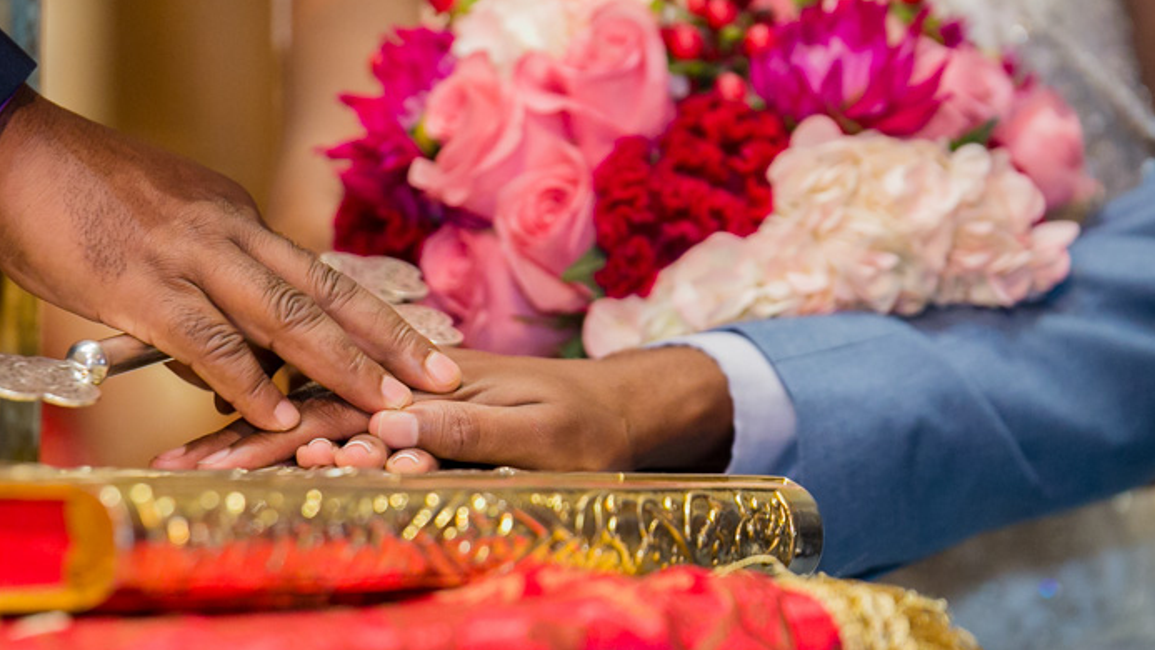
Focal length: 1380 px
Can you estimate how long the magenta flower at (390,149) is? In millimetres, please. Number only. 103
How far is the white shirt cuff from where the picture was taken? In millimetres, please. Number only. 523
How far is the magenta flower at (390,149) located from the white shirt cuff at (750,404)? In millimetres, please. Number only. 197
